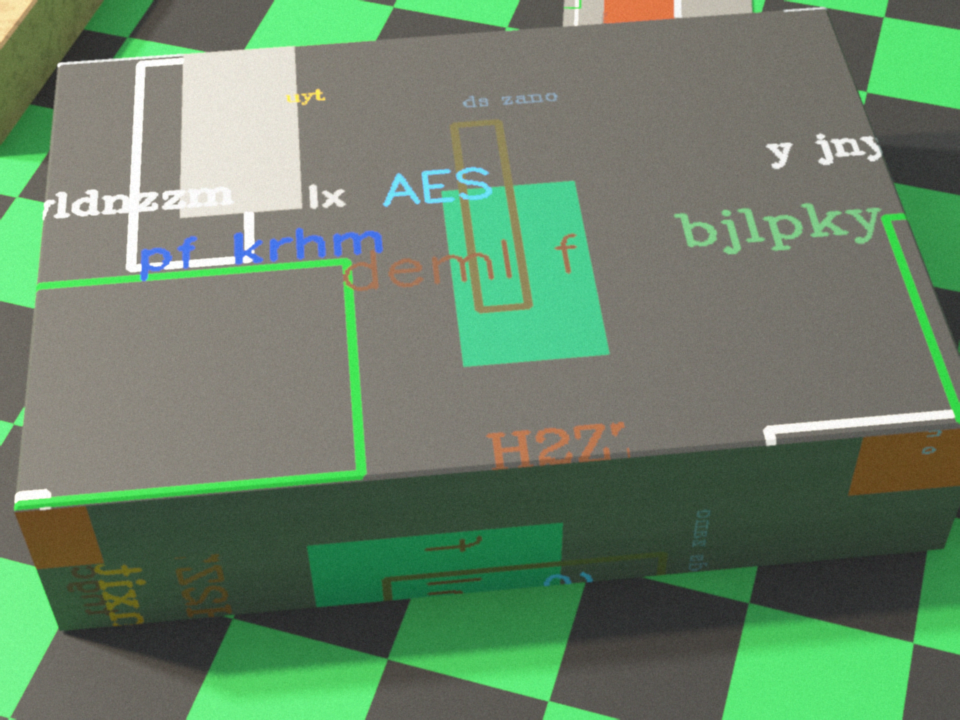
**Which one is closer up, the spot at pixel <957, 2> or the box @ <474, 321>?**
The box @ <474, 321>.

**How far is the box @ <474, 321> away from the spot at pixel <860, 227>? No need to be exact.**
Around 3 inches.

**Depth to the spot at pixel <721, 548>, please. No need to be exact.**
Around 14 inches.

